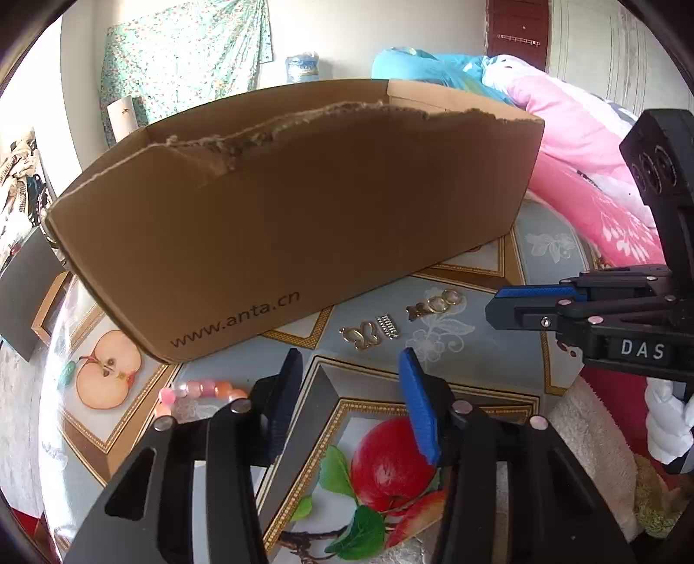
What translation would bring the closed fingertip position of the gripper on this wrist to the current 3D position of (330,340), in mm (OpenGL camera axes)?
(-9, 8, -15)

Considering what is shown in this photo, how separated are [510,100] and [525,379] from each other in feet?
2.03

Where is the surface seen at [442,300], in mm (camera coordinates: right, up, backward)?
(61, -5, -163)

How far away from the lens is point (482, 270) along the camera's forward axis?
0.18 meters

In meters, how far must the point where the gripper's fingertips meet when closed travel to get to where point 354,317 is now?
0.03

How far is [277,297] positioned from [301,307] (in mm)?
19

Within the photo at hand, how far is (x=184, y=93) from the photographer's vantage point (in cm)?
121.7

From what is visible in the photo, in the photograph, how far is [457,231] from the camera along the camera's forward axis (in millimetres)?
166

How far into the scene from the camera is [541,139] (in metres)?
0.14

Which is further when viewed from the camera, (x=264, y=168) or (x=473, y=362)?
(x=473, y=362)

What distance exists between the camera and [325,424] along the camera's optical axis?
11.4cm

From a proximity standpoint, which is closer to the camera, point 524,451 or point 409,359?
point 524,451

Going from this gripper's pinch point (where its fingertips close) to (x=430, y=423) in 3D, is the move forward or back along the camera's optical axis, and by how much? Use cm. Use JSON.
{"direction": "back", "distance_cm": 5.7}

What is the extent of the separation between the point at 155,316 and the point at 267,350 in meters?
0.06

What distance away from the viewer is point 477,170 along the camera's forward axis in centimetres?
13.2

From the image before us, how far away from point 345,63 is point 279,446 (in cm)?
235.4

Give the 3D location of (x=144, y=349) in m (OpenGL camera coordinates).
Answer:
(-0.108, -0.031, -0.110)

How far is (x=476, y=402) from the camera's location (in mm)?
118

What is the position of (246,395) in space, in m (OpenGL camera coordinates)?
(-0.050, -0.051, -0.117)

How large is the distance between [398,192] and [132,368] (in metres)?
0.19

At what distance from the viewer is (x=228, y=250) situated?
0.324 feet

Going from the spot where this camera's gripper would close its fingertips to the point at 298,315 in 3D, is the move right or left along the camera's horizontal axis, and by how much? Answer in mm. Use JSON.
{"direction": "left", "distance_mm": 28}

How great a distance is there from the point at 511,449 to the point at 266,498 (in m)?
0.10

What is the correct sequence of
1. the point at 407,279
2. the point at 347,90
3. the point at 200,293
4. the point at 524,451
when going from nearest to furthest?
the point at 524,451 → the point at 200,293 → the point at 407,279 → the point at 347,90

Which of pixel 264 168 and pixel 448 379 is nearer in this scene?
pixel 264 168

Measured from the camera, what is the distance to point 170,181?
67 mm

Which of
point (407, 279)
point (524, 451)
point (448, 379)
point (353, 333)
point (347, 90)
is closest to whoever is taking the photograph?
point (524, 451)
